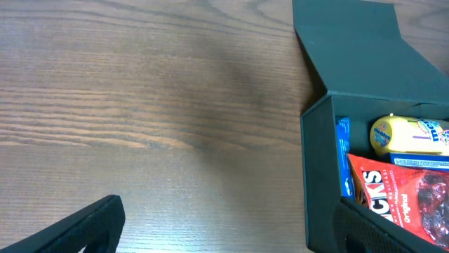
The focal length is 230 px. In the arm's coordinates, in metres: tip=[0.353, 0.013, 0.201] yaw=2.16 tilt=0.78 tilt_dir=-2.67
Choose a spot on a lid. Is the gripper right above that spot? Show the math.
Lid: at (370, 66)
Spot straight below the gripper: (206, 204)
Error right in the picture ≈ 0.224 m
Error up in the picture ≈ 0.187 m
Picture right, in the arm's axes = (cos(yaw), sin(yaw)) = (cos(2.16), sin(2.16)) = (-0.556, 0.831)
Picture up, in the arm's axes = (-sin(yaw), cos(yaw)) = (-0.831, -0.556)
Move = error right × picture right + error up × picture up = 0.224 × (-0.556, 0.831) + 0.187 × (-0.831, -0.556) = (-0.280, 0.082) m
Target = tip + move = (0.353, 0.013) + (-0.280, 0.082) = (0.073, 0.095) m
Length of the move = √((-0.280)² + 0.082²) = 0.292 m
Lined up (within 0.02 m)? 0.292 ≥ 0.02, so no
